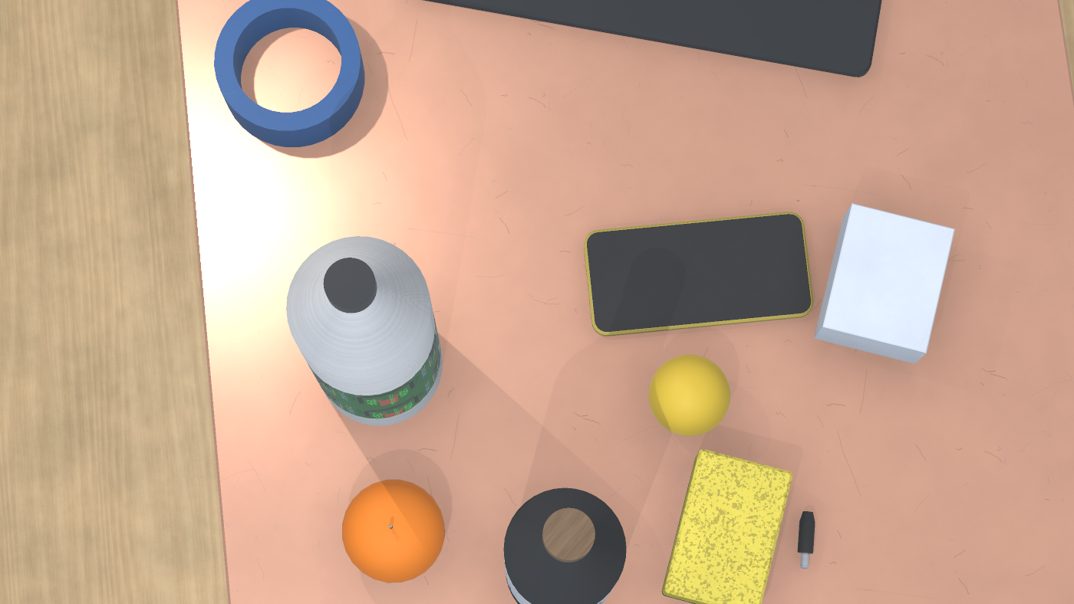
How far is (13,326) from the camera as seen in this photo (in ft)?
7.672

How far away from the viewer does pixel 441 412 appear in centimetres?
168.1

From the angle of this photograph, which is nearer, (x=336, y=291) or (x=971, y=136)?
(x=336, y=291)

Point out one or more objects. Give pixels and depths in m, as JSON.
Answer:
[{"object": "box", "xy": [884, 283], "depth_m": 1.648}, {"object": "ball", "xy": [689, 395], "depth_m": 1.627}]

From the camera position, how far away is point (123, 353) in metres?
2.334

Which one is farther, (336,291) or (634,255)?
(634,255)

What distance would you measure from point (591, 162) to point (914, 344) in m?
0.266

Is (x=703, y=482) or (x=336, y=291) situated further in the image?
(x=703, y=482)

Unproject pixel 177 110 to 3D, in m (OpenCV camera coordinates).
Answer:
(-0.357, -0.190, 2.378)

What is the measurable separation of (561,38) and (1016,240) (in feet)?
1.170

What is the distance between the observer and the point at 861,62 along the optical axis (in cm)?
171.6

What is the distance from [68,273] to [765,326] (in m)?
0.904

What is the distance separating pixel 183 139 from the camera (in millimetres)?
2373

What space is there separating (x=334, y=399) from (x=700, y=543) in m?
0.267

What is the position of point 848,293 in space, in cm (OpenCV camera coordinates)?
(21.4, -0.6, 164.6)

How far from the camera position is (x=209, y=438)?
232.1cm

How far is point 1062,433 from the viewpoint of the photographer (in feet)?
5.517

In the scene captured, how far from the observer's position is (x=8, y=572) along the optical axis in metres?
2.296
